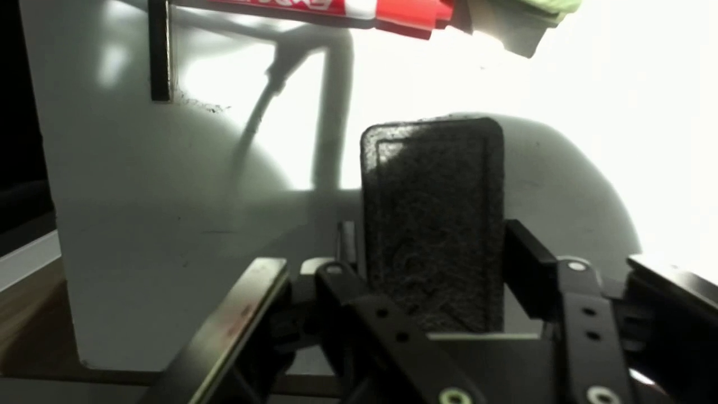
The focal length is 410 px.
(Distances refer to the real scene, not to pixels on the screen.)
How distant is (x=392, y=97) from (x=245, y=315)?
11.2 cm

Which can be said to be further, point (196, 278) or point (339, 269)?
point (196, 278)

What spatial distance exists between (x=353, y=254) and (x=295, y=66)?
92mm

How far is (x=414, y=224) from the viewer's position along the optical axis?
152mm

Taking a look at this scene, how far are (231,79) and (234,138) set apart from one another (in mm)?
26

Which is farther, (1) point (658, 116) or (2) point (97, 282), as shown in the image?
(2) point (97, 282)

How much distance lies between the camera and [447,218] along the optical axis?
0.150 meters

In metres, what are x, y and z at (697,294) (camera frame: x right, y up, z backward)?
(0.088, -0.024, -0.108)

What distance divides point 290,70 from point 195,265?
0.343ft

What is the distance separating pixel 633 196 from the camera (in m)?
0.166

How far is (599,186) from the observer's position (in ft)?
0.550

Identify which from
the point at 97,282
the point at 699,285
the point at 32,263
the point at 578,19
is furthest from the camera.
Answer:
the point at 32,263

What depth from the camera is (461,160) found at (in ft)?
0.492

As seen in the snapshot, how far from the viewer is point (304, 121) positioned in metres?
0.183

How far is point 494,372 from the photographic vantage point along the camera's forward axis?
85 millimetres

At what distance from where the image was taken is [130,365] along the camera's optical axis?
0.214m

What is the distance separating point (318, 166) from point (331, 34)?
56mm

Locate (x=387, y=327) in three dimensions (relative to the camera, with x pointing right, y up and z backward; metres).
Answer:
(0.006, -0.027, -0.089)

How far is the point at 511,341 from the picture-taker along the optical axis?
0.309ft

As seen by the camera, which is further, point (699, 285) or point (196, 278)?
point (196, 278)

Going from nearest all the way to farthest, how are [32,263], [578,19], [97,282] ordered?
1. [578,19]
2. [97,282]
3. [32,263]

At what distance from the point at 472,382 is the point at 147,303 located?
0.189m

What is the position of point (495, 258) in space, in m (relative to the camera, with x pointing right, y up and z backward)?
(0.049, -0.020, -0.148)
